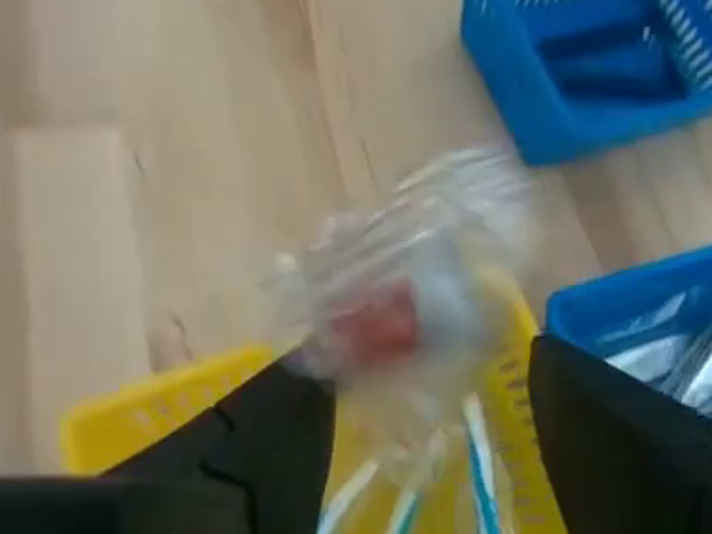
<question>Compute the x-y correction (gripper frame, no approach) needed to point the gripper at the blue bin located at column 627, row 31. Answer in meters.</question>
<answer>right 0.126 / up 0.049</answer>
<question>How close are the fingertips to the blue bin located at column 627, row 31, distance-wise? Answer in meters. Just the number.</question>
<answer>0.311</answer>
